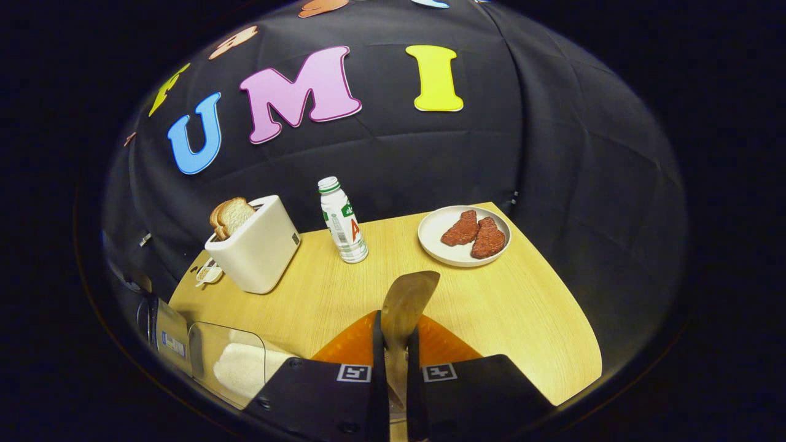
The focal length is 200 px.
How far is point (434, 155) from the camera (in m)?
0.57
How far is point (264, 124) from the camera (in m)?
0.43
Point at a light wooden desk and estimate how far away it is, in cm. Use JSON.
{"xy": [528, 307], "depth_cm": 23.5}
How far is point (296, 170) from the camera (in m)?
0.54
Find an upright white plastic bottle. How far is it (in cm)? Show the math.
Location: (342, 221)
Edge pixels: (326, 226), (355, 215)
Size in pixels = sqrt((355 - 326)^2 + (226 - 215)^2) = 31 px
Actual size ≈ 5.9 cm
Depth = focal length * actual size / size in pixels = 200 * 5.9 / 31 = 38.1 cm
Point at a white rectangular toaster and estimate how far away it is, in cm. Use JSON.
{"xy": [254, 245], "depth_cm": 33.0}
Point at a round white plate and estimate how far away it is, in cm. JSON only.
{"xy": [436, 232], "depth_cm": 44.1}
